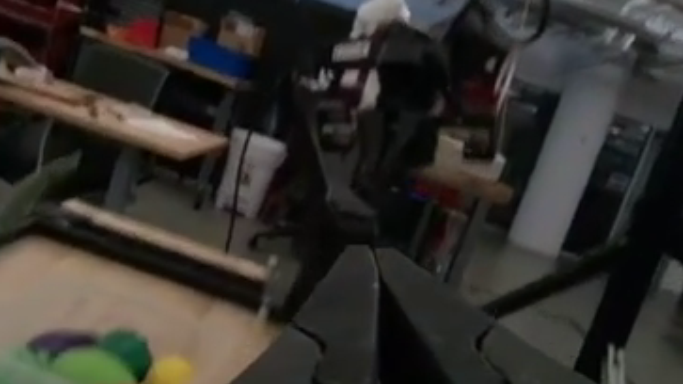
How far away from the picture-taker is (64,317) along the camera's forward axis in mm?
585

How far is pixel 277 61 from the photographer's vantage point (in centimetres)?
490.1

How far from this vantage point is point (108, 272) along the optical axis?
730 millimetres

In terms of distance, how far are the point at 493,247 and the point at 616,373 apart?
14.431 feet

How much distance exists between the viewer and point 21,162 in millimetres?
2637

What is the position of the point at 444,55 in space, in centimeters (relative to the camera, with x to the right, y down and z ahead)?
(10.6, -14.1, 62.8)

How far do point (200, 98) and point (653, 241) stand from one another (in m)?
4.444

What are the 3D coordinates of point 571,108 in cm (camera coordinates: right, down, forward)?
(189.6, -69.5, 508.8)

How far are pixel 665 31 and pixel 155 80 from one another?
3845 millimetres

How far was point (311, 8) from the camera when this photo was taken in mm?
4929

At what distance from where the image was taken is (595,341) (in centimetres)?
77.6

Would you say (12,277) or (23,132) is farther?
(23,132)

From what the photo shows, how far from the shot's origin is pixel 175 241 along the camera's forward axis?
0.890 meters

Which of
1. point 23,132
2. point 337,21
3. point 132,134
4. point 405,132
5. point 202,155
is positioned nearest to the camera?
point 405,132

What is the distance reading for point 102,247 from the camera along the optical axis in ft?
2.530

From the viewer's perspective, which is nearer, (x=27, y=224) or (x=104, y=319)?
(x=104, y=319)

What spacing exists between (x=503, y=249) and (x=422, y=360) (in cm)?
522.1

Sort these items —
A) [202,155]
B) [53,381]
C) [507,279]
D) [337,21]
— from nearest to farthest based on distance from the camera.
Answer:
[53,381], [202,155], [507,279], [337,21]

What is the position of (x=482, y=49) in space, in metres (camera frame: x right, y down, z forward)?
(0.145, -0.147, 0.631)

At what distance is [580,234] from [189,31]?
3.623 m

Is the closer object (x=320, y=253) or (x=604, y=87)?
(x=320, y=253)

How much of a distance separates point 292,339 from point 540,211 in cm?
532.9

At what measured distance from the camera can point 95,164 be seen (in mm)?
2620
